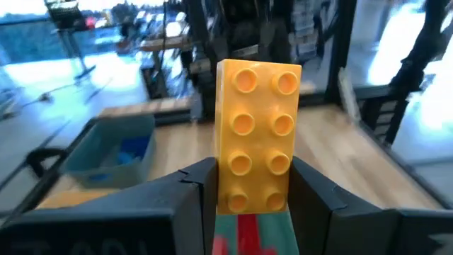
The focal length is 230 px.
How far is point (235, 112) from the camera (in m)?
0.089
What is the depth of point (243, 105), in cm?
8.9
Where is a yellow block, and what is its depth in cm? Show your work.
Position in the image: (257, 96)
Edges: (247, 213), (260, 62)
Span in pixels = √((260 - 247)² + (213 - 62)²) = 152 px
Real span ≈ 6.1 cm
Depth = focal length × real span / span in pixels = 230 × 6.1 / 152 = 9.2 cm
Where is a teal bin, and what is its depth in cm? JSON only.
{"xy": [115, 154], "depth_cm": 56.9}
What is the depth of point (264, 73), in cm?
8.7
